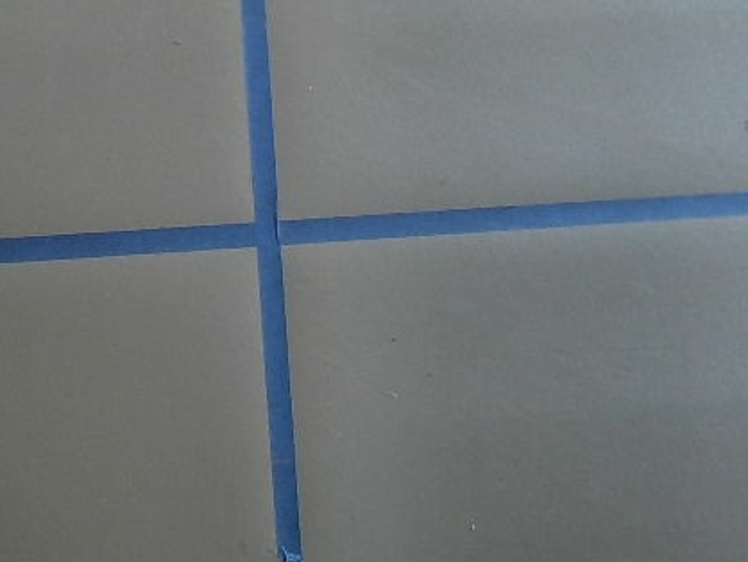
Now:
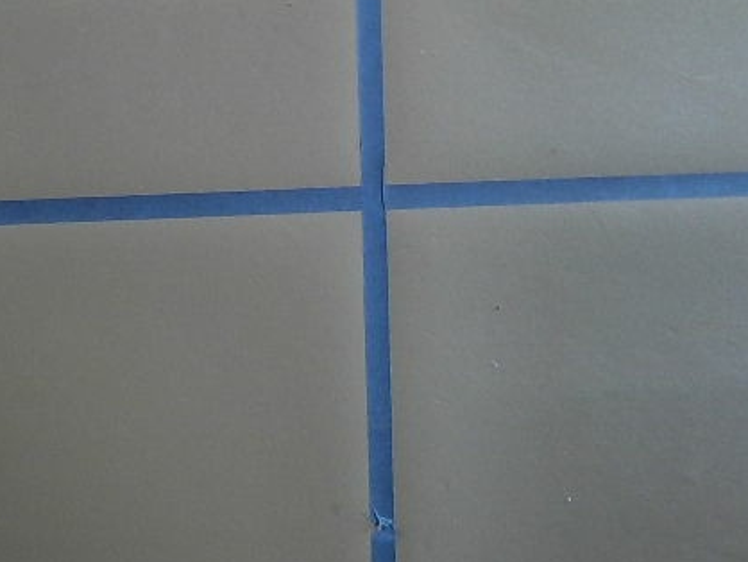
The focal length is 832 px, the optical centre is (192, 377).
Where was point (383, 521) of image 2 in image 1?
[291, 557]
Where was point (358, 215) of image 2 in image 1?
[254, 251]
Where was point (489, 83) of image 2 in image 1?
[377, 117]
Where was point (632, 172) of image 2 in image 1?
[520, 202]
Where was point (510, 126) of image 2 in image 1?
[400, 159]
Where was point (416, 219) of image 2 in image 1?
[310, 253]
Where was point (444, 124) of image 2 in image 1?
[335, 159]
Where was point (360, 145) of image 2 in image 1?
[253, 182]
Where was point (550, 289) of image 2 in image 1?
[445, 319]
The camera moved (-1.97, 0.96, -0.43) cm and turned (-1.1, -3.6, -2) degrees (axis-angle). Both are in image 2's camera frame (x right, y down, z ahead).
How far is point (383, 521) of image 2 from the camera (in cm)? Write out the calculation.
Match in image 1: (291, 557)
Lens distortion: small
Corrected for the turn = (291, 557) rotated by (1.1, 3.6, 2) degrees = (338, 546)
Shift in x = 338 - 383 = -45 px
Pixels from centre = 338 - 192 = 146 px
Depth = (focal length · move right - pixels from centre · move ahead) / shift = (832 · (-1.97) - 146 · (-0.43)) / (-45) = (-1639.04 - (-62.78)) / (-45) = -1576.26 / (-45) = 35.0 cm
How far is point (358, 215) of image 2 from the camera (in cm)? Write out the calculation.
Match in image 1: (254, 251)
Lens distortion: small
Corrected for the turn = (254, 251) rotated by (1.1, 3.6, 2) degrees = (312, 237)
Shift in x = 312 - 358 = -46 px
Pixels from centre = 312 - 192 = 120 px
Depth = (focal length · move right - pixels from centre · move ahead) / shift = (832 · (-1.97) - 120 · (-0.43)) / (-46) = (-1639.04 - (-51.6)) / (-46) = -1587.44 / (-46) = 34.5 cm
